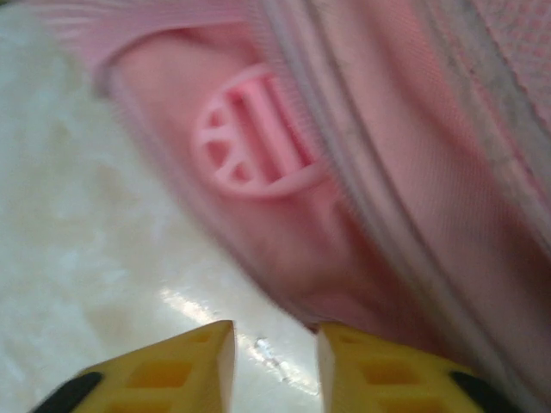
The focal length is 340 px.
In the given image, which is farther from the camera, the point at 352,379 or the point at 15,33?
the point at 15,33

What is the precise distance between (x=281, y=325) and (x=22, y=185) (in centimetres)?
15.7

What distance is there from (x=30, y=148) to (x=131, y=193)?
71mm

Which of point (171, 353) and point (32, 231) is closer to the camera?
point (171, 353)

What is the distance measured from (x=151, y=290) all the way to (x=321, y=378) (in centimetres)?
9.5

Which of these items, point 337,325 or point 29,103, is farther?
point 29,103

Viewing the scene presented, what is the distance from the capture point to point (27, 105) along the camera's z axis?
18.1cm

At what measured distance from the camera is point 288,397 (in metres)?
0.134

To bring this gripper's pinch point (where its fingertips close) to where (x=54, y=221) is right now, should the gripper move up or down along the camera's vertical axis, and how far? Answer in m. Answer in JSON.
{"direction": "up", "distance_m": 0.029}

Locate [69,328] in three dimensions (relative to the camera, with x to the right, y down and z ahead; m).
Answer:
(-0.104, 0.059, 0.168)

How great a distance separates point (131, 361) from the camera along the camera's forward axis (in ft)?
0.223

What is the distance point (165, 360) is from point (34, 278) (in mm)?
149

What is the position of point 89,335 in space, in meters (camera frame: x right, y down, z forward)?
(-0.091, 0.062, 0.165)

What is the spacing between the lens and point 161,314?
153 mm

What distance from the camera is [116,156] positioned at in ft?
0.532

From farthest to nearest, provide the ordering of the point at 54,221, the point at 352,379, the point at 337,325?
the point at 54,221 → the point at 337,325 → the point at 352,379

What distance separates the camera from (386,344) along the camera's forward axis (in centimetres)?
7.4

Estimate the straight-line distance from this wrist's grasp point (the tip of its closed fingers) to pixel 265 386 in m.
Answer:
0.058

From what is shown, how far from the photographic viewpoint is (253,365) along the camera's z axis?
139mm

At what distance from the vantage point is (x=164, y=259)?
15.3 centimetres

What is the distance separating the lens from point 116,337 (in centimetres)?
16.0

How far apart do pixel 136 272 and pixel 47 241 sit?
0.189ft

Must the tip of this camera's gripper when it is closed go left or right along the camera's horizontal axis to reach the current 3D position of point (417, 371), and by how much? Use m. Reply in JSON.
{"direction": "right", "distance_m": 0.027}

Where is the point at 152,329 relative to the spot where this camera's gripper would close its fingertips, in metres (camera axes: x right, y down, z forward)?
(-0.057, 0.019, 0.061)

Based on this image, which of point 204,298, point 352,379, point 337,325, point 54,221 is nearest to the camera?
point 352,379

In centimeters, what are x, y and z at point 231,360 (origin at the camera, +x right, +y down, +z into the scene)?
(-1.1, 3.9, 8.6)

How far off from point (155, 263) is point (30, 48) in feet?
0.455
